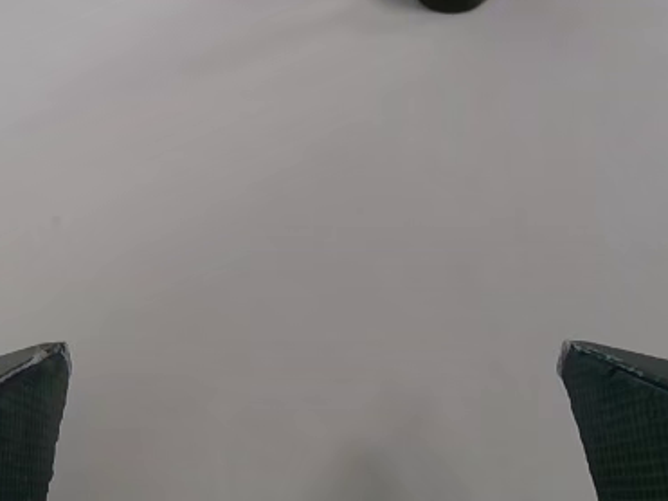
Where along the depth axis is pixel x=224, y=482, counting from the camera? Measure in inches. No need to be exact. It's 5 in away.
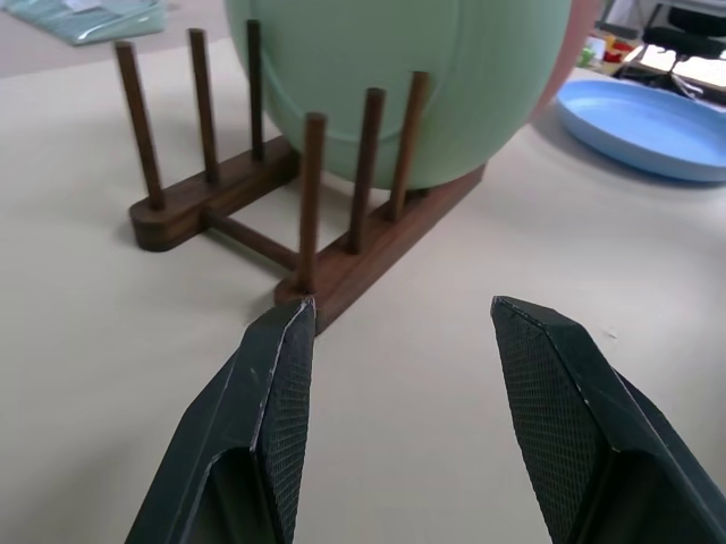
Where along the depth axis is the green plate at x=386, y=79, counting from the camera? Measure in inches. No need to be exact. It's 9 in away.
